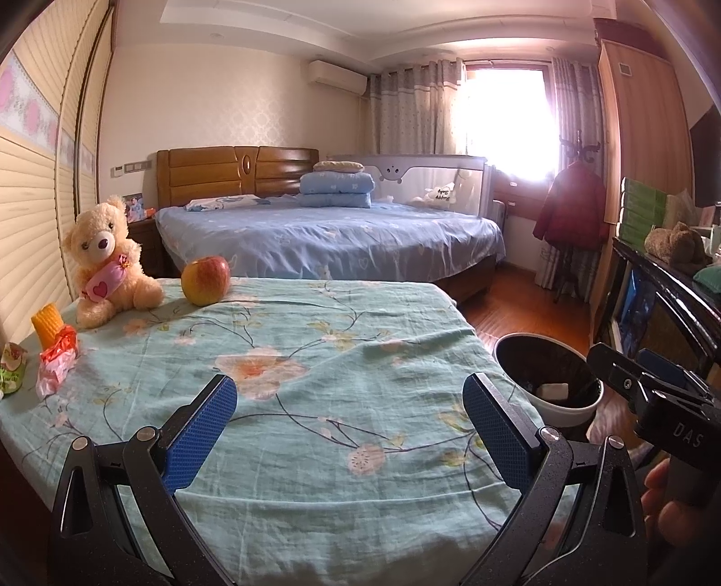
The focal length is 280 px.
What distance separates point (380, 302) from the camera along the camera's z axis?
0.471m

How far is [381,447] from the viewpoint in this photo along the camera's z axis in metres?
0.205

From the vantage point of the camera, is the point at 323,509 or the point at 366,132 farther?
the point at 366,132

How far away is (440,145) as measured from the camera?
8.140 ft

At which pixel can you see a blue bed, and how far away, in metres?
(324, 240), 0.755 metres

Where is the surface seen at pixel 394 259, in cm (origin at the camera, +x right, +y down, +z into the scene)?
(15.4, -12.1, 90.2)

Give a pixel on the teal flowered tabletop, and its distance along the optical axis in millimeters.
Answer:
[316,342], 356 millimeters

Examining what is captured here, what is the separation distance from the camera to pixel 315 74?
2392mm

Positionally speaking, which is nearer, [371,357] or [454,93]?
[371,357]

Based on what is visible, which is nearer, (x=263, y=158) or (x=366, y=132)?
(x=263, y=158)

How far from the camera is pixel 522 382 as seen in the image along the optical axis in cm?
41.1

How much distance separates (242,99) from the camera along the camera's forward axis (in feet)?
6.975

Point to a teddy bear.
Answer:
[106,262]

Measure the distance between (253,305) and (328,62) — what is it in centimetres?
341.9

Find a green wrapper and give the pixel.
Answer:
(11,367)

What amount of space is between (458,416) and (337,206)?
182.1 centimetres

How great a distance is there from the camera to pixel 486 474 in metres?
0.168

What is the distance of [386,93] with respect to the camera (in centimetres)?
274.3

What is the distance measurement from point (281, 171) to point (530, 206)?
8.176 ft

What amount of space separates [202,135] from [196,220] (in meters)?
1.558

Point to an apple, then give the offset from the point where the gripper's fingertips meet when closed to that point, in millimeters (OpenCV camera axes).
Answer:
(204, 280), offset (-233, -62, 285)

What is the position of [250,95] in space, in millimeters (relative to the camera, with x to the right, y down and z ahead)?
(-977, -2041, 2162)
